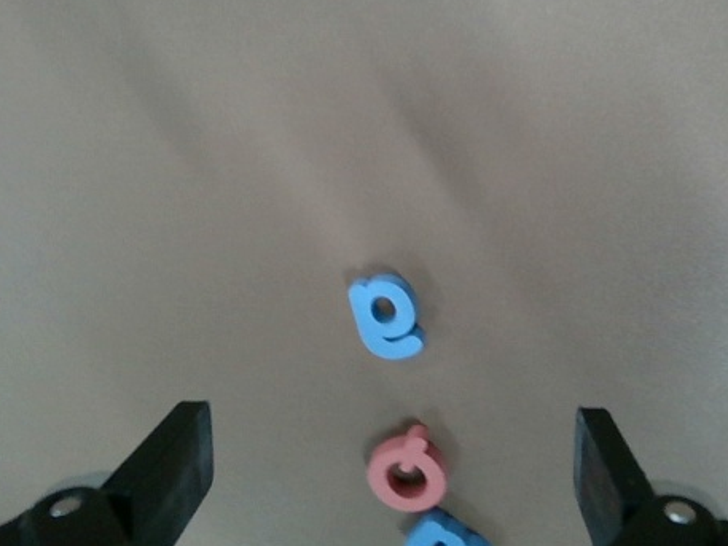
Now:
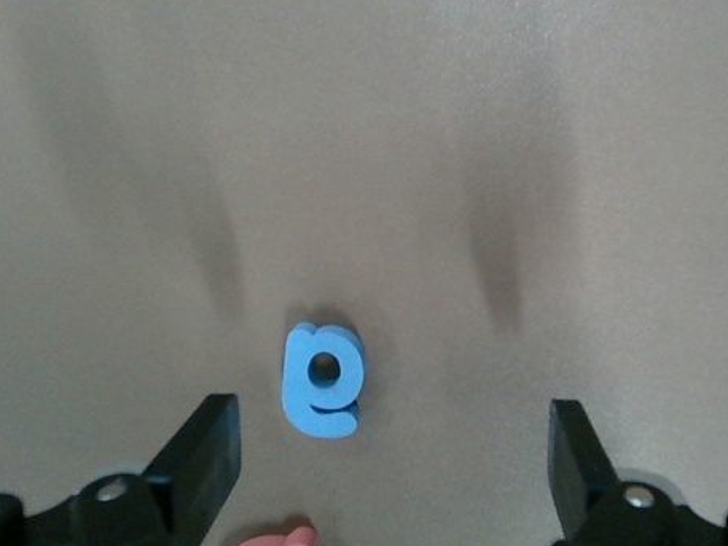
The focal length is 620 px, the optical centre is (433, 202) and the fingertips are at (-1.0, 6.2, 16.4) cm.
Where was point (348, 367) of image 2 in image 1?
[401, 304]
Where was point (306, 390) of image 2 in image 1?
[375, 327]
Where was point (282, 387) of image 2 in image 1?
[358, 330]
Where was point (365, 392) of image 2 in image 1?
[421, 317]
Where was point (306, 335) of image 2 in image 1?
[361, 288]
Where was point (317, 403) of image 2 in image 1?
[387, 334]
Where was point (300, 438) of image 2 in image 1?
[384, 362]
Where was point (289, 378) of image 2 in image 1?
[359, 322]
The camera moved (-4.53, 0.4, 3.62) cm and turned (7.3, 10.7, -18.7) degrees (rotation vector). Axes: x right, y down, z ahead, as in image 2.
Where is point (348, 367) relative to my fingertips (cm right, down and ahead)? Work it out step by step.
Match in image 1: (401, 304)
Lens distortion: small
With the camera's turn undone = (401, 304) rotated by (-7.3, -10.7, 18.7) degrees = (235, 355)
Disparity in x = 235 - 348 = -113 px
Pixels from centre = 235 - 433 = -198 px
Depth = (focal length * move right - pixels from centre * move ahead) / disparity = (620 * (-4.53) - (-198) * 3.62) / (-113) = (-2808.6 - (-716.76)) / (-113) = -2091.84 / (-113) = 18.5 cm
Right of the camera = (x - centre x) * depth / focal length = (348 - 433) * 18.5 / 620 = -2.5 cm
Down from the camera = (y - centre y) * depth / focal length = (367 - 202) * 18.5 / 620 = 4.9 cm
From the fingertips = (right, down, depth) - fingertips = (-2.5, 4.9, 18.5) - (-1.0, 6.2, 16.4) = (-1.5, -1.3, 2.1) cm
Between the fingers? no
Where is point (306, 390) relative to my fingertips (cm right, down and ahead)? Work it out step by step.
Match in image 1: (375, 327)
Lens distortion: small
With the camera's turn undone = (375, 327) rotated by (-7.3, -10.7, 18.7) degrees = (199, 371)
Disparity in x = 199 - 306 = -107 px
Pixels from centre = 199 - 433 = -234 px
Depth = (focal length * move right - pixels from centre * move ahead) / disparity = (620 * (-4.53) - (-234) * 3.62) / (-107) = (-2808.6 - (-847.08)) / (-107) = -1961.52 / (-107) = 18.3 cm
Right of the camera = (x - centre x) * depth / focal length = (306 - 433) * 18.3 / 620 = -3.7 cm
Down from the camera = (y - centre y) * depth / focal length = (390 - 202) * 18.3 / 620 = 5.5 cm
From the fingertips = (right, down, depth) - fingertips = (-3.7, 5.5, 18.3) - (-1.0, 6.2, 16.4) = (-2.7, -0.7, 1.9) cm
Between the fingers? no
